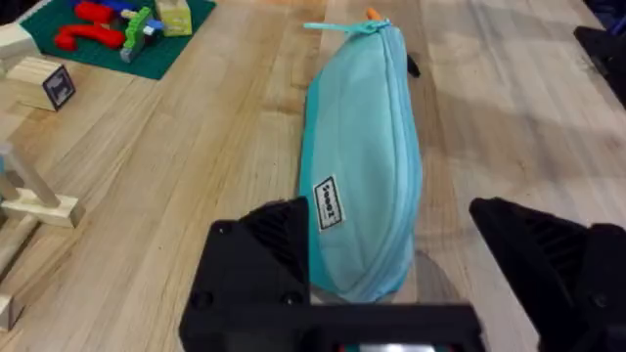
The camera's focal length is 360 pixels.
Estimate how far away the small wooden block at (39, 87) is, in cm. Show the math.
True size ≈ 3.9 cm
Endpoints: (35, 107), (46, 61)
Apparent size = sqrt((46 - 35)^2 + (107 - 61)^2) = 47 px
Distance from the camera = focal length * true size / apparent size = 360 * 3.9 / 47 = 29.9 cm
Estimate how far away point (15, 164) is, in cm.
19.6
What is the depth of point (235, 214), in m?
0.27
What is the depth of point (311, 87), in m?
0.34
